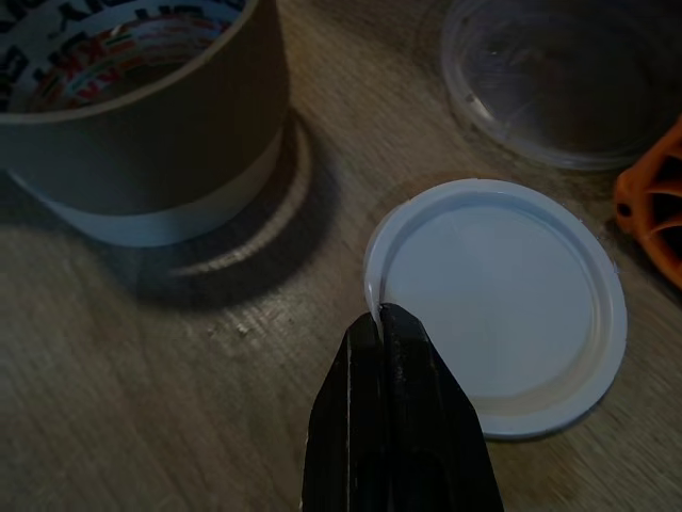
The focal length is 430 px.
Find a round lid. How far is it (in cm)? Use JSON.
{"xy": [509, 285], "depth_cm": 12.4}
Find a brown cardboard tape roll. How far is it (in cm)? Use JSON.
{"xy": [155, 149], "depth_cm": 9.4}
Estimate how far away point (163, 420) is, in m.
0.11
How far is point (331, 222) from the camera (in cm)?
13.5
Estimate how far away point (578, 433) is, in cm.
11.4
